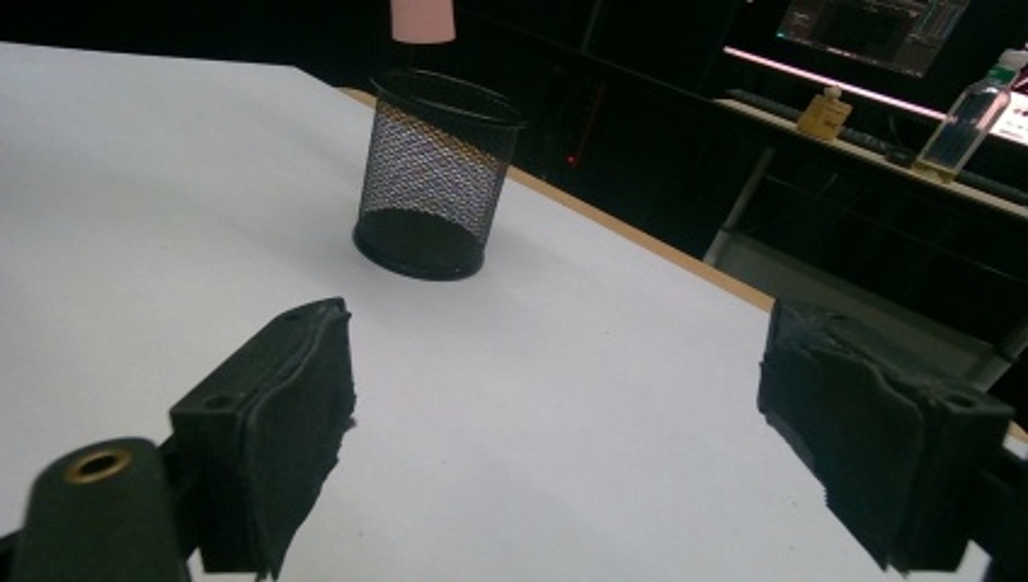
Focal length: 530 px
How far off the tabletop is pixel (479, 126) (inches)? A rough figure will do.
4
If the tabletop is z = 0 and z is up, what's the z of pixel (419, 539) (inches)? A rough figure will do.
0
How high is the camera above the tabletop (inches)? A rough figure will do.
6
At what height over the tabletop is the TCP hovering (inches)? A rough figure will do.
4
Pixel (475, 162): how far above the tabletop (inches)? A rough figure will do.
3
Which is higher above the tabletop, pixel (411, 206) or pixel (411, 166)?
pixel (411, 166)
